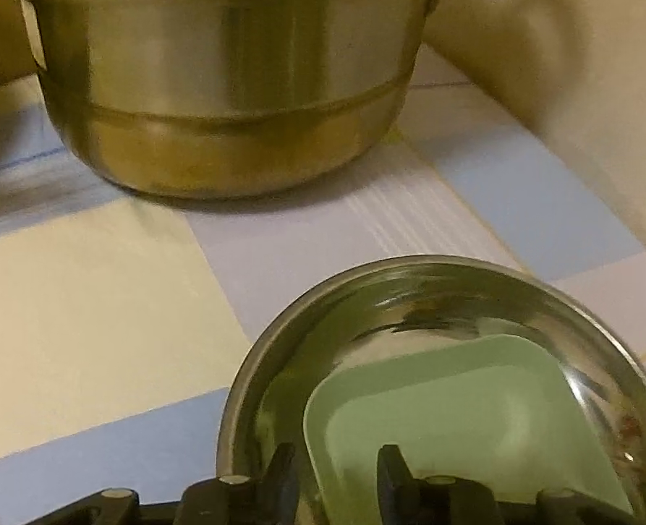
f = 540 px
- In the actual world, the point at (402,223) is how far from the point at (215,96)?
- 143 mm
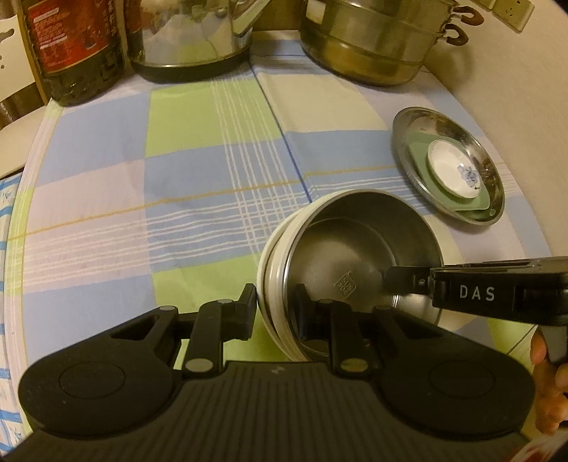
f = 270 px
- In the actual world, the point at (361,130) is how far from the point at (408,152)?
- 77 mm
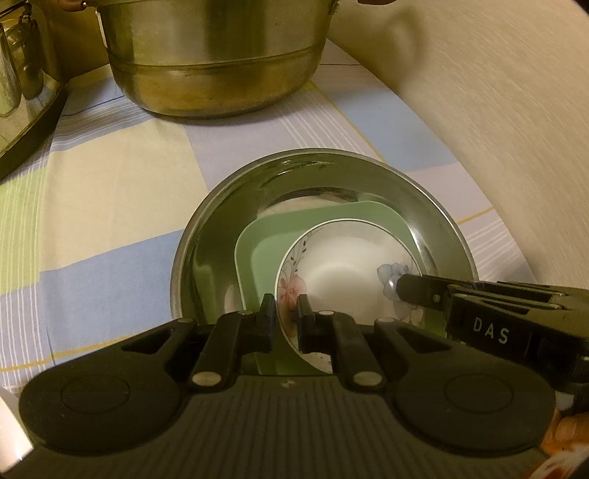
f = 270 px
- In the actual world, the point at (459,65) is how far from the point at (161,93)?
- 339 mm
